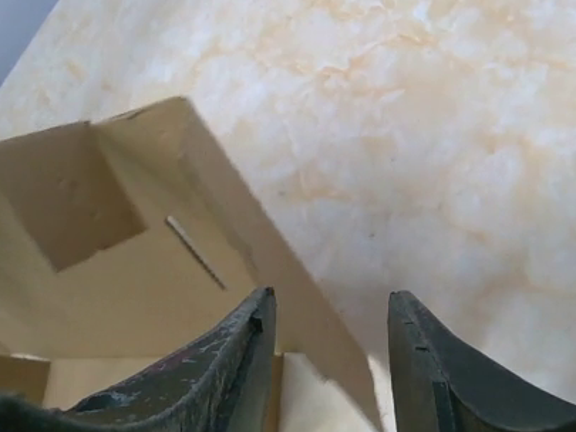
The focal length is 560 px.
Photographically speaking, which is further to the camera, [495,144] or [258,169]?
[258,169]

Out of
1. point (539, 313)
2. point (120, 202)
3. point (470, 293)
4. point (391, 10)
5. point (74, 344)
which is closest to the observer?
point (120, 202)

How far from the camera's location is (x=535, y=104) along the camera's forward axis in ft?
1.01

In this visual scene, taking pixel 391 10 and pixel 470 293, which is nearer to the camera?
pixel 470 293

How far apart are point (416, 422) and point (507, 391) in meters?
0.02

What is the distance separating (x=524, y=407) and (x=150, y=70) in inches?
21.85

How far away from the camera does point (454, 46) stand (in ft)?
1.17

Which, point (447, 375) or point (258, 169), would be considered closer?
point (447, 375)

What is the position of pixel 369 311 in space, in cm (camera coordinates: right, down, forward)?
(4.9, 5.7, 32.9)

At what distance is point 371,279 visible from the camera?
335 millimetres

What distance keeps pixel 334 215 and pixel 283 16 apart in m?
0.20

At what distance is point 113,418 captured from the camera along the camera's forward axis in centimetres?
6.7

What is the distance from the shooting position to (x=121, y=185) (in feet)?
0.80

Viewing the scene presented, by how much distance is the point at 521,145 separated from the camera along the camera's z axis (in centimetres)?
30.4

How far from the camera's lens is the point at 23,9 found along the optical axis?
2.685 feet

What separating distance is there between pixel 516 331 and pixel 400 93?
177 mm

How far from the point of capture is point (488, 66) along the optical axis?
33.5 cm

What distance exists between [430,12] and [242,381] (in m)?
0.34

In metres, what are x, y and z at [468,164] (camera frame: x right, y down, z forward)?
(0.106, -0.031, 0.321)

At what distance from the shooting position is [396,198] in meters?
0.34

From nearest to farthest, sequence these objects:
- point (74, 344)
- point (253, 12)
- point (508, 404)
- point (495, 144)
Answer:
point (508, 404) → point (495, 144) → point (74, 344) → point (253, 12)

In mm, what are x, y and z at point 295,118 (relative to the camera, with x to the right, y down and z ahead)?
(6, -73, 423)

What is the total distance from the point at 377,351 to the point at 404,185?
0.338ft
